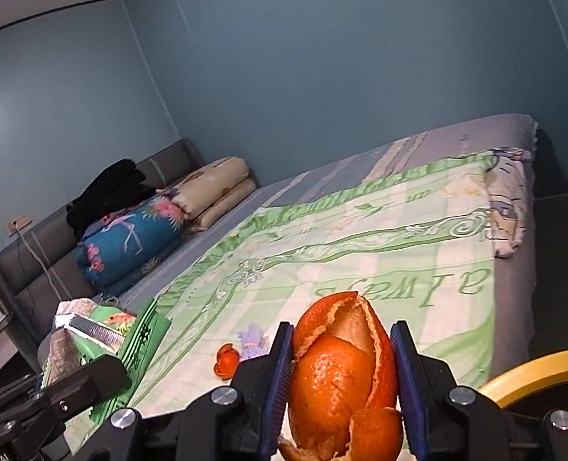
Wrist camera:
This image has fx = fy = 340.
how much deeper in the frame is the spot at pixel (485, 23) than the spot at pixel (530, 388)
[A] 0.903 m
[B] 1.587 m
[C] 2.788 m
[A]
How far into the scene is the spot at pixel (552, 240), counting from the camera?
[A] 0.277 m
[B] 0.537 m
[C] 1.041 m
[C]
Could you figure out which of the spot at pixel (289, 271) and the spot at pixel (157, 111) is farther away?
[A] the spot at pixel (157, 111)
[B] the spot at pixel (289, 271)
[A]
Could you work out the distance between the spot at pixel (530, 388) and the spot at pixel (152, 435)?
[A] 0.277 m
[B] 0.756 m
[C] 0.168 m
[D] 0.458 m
[A]
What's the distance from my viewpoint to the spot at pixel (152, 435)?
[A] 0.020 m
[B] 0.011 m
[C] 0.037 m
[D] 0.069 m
[D]
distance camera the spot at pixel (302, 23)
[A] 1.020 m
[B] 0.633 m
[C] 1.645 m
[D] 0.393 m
[C]
